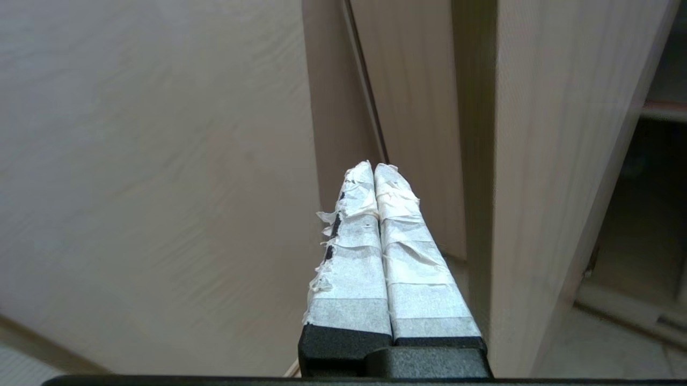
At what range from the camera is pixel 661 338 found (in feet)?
2.336

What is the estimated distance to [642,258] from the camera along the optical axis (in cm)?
76.4

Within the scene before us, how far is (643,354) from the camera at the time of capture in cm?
72.5

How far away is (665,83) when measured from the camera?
0.562m

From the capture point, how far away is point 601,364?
2.403 feet

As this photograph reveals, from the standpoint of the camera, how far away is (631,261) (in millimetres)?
767
